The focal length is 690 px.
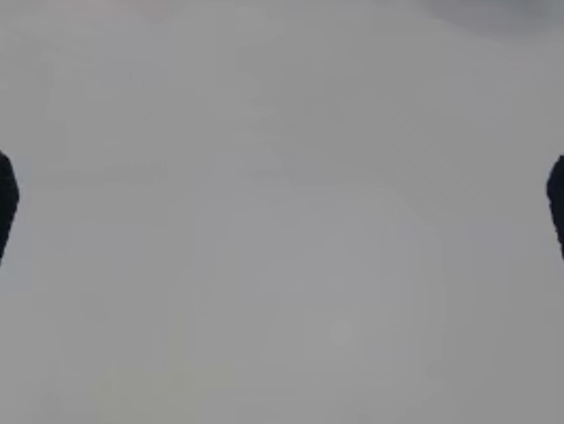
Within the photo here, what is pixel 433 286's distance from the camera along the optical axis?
29.5 centimetres

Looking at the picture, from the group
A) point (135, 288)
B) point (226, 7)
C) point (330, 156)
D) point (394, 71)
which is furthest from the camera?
point (226, 7)

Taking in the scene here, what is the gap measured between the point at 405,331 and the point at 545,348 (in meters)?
0.05

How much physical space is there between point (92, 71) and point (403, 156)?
18.2 cm

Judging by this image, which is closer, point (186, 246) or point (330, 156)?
point (186, 246)

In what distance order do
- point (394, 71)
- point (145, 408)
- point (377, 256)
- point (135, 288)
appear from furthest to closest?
point (394, 71), point (377, 256), point (135, 288), point (145, 408)

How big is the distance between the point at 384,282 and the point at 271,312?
5.1cm

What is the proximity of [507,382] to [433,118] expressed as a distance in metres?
0.16

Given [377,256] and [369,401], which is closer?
[369,401]

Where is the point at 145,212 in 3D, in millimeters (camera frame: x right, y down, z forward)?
(-63, 0, 313)

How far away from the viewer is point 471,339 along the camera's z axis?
0.28m

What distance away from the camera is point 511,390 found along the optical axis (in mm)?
262

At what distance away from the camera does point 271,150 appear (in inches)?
13.80

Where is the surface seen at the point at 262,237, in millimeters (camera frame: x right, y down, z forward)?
(-9, 11, 308)

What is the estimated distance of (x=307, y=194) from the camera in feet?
1.08

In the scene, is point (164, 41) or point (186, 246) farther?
point (164, 41)

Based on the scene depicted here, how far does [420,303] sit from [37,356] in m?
0.15

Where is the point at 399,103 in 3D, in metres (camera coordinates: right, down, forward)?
(0.064, -0.060, 0.386)

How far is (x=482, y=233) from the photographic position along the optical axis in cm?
31.9

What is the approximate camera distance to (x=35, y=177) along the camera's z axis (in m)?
0.32

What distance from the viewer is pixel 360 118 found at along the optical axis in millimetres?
374

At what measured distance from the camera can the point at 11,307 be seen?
270 mm

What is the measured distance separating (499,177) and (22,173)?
0.23 meters
